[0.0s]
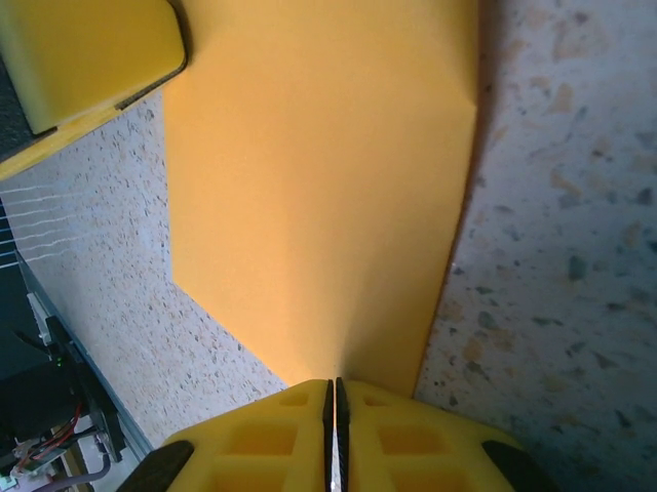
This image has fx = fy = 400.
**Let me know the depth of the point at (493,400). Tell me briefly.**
Roughly 2.6 in.

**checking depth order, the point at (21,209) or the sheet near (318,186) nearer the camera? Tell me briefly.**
Looks like the sheet near (318,186).

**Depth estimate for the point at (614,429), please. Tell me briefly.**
Depth: 2.1 in.

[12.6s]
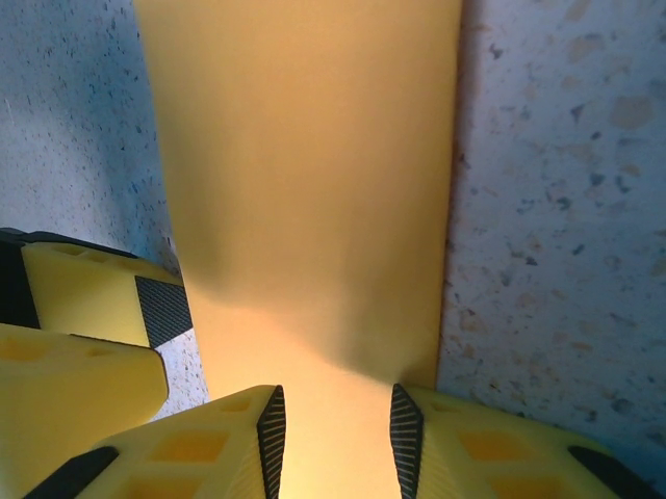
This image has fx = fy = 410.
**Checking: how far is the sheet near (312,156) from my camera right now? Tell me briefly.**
It's about 3.5 in away.

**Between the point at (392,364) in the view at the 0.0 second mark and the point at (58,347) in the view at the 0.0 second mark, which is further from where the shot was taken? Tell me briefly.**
The point at (58,347) in the view at the 0.0 second mark is deeper.

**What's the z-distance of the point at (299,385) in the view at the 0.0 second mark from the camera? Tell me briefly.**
Around 3.3 in.

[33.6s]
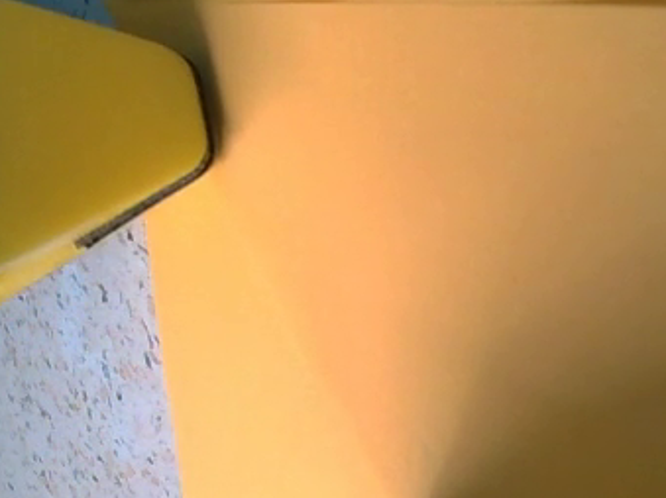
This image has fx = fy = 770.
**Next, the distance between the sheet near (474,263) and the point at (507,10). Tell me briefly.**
Somewhere around 0.9 in.

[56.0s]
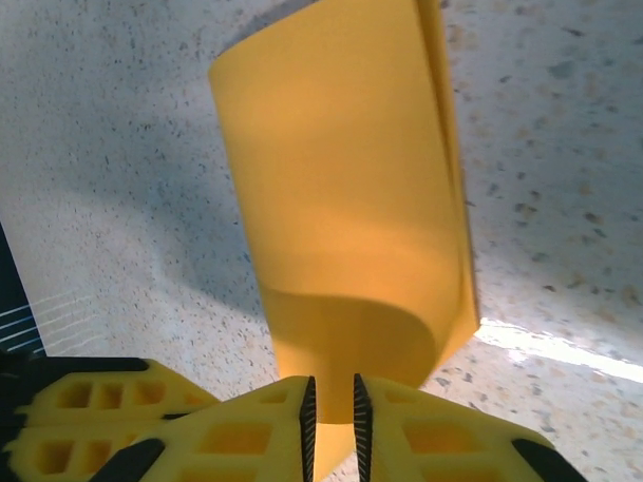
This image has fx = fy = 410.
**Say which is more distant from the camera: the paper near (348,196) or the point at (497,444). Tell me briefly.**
The paper near (348,196) is the farther one.

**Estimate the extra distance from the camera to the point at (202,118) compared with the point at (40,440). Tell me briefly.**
Around 2.1 in deeper.

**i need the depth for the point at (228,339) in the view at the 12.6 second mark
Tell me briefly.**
Maybe 5.5 in.

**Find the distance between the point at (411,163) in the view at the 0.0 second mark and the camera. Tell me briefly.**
The point at (411,163) in the view at the 0.0 second mark sits about 2.5 in away.

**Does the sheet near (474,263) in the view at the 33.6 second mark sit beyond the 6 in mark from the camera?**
No

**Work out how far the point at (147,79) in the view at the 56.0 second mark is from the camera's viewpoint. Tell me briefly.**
Roughly 7.9 in.

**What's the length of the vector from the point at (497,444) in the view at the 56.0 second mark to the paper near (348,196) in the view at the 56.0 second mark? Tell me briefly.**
About 3.5 in.

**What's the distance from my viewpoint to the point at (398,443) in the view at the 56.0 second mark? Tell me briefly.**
That's 2.4 in.

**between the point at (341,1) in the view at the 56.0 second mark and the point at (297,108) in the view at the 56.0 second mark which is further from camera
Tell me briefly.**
I'd go with the point at (297,108) in the view at the 56.0 second mark.

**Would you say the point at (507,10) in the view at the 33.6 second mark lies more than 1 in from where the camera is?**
Yes

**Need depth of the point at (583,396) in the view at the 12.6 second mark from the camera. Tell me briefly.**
2.6 in, roughly.

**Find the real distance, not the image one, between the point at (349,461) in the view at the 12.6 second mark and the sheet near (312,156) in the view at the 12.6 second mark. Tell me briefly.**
Around 3.3 in.

